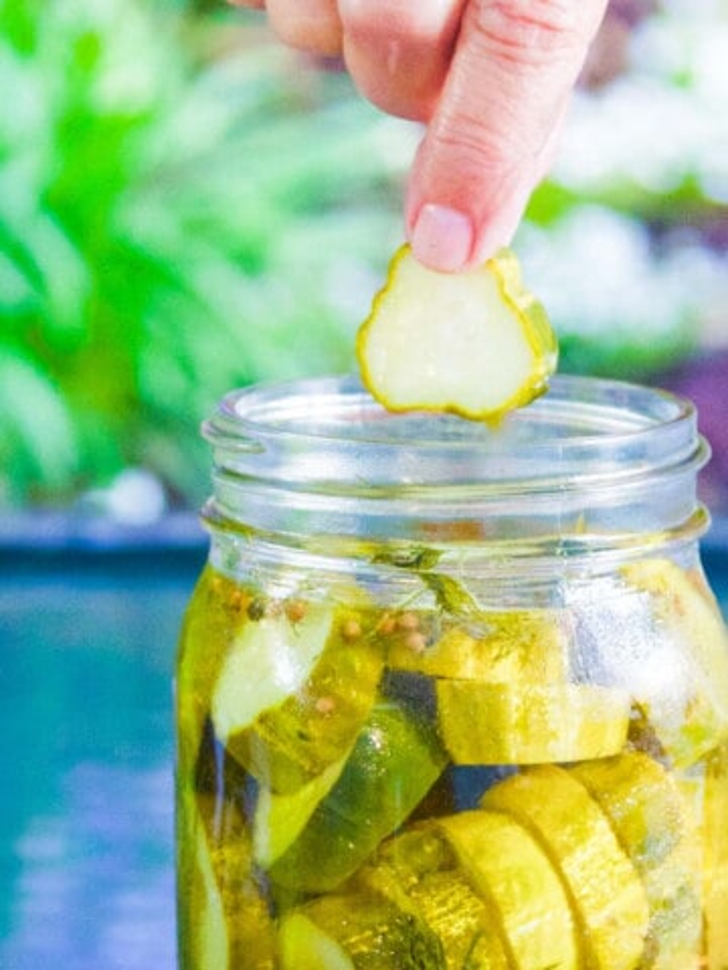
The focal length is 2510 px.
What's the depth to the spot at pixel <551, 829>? 39.9 cm
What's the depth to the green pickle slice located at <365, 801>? 40.6 cm
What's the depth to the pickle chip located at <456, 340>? 41.5 cm
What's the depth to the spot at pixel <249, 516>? 43.7 cm
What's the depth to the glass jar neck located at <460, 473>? 42.8 cm
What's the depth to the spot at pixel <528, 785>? 40.2 cm
